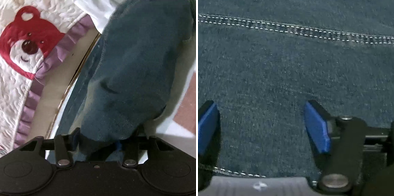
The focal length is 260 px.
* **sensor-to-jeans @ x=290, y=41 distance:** 18.7 centimetres
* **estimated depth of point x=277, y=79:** 17.2 centimetres
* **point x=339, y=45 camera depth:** 19.1 centimetres
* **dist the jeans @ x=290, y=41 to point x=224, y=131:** 8.3 centimetres
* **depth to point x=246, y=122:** 15.6 centimetres
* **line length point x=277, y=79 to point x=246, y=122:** 3.7 centimetres
